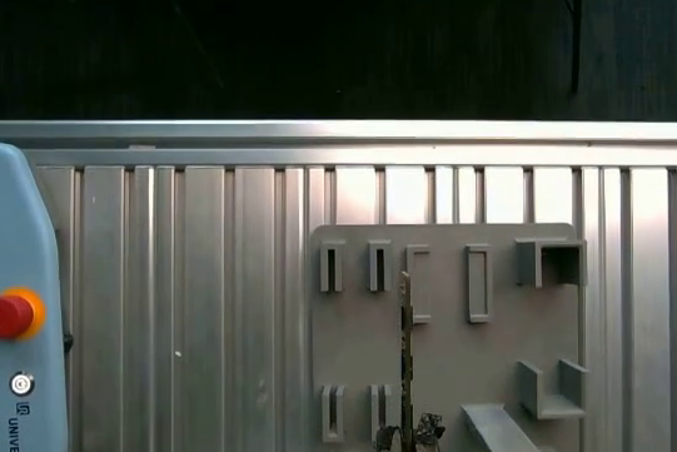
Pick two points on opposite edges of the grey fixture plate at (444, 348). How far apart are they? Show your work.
Physical size ≈ 20.6 cm
Edges: (313, 353), (578, 353)
Apparent size = 578 − 313 = 265 px
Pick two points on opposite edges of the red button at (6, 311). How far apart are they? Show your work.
Physical size ≈ 2.9 cm
Edges: (6, 296), (6, 338)
Apparent size = 338 − 296 = 42 px
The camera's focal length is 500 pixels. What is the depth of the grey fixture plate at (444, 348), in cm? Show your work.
Depth = focal length × physical size ÷ apparent size = 500 × 20.6 ÷ 265 = 38.9 cm
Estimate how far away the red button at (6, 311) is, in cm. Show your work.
Depth = focal length × physical size ÷ apparent size = 500 × 2.9 ÷ 42 = 34.5 cm
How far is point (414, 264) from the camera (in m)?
0.38
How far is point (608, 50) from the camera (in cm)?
122.9
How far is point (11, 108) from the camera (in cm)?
119.7
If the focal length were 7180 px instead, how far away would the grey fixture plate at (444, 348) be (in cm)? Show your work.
Depth = focal length × physical size ÷ apparent size = 7180 × 20.6 ÷ 265 = 558.1 cm
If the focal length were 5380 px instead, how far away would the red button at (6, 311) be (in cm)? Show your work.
Depth = focal length × physical size ÷ apparent size = 5380 × 2.9 ÷ 42 = 371.5 cm
